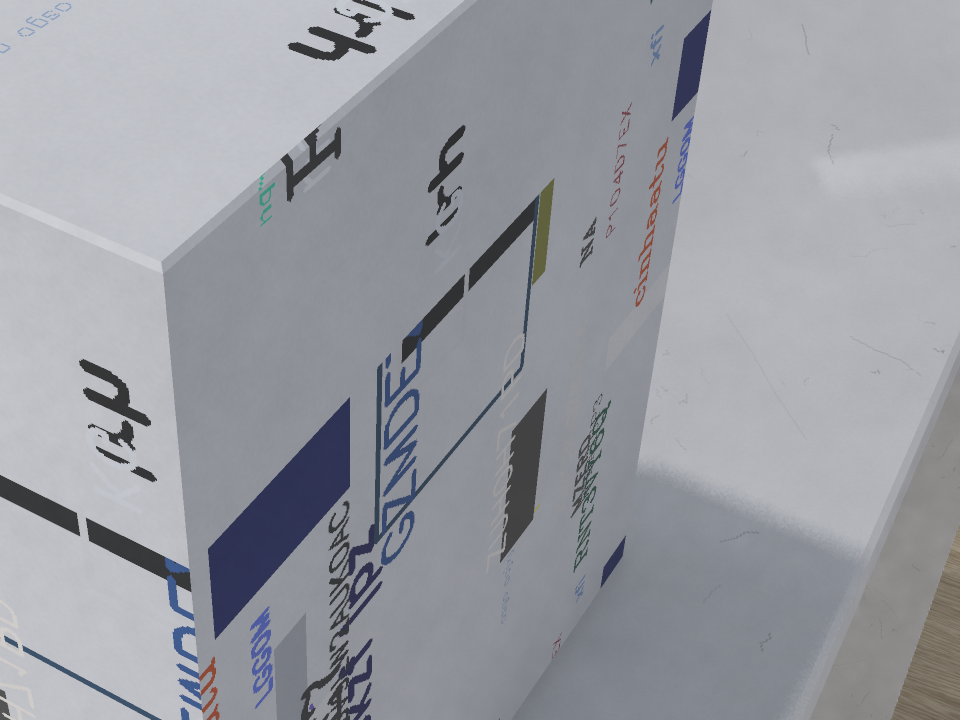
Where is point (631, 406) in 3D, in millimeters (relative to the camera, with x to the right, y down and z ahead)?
(34, 10, 387)

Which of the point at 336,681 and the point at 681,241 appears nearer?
the point at 336,681

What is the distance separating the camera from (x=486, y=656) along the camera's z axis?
14.09 inches

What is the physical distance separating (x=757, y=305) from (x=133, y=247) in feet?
1.122

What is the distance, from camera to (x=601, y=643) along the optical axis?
41.4cm

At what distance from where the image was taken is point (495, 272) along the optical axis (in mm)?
279

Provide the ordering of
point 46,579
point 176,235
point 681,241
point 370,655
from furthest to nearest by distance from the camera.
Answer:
point 681,241, point 370,655, point 46,579, point 176,235

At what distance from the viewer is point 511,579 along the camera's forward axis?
35.3cm

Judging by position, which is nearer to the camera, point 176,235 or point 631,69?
point 176,235

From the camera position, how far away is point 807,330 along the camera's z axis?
503 millimetres

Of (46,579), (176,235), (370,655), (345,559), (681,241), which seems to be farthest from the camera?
(681,241)

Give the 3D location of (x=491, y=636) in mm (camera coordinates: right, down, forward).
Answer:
(2, 56, 356)

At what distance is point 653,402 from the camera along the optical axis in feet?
1.566

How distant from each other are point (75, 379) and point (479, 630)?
155 millimetres

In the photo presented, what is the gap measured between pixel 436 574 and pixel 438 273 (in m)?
0.072

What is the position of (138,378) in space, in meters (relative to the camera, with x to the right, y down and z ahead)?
(-0.040, 0.002, 0.202)

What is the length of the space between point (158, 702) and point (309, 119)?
89mm

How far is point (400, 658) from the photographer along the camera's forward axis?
30.9 cm

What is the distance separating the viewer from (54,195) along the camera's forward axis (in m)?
0.196

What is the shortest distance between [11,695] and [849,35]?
17.52 inches

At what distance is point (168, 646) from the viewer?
9.25 inches

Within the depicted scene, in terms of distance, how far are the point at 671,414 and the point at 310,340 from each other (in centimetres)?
25.8
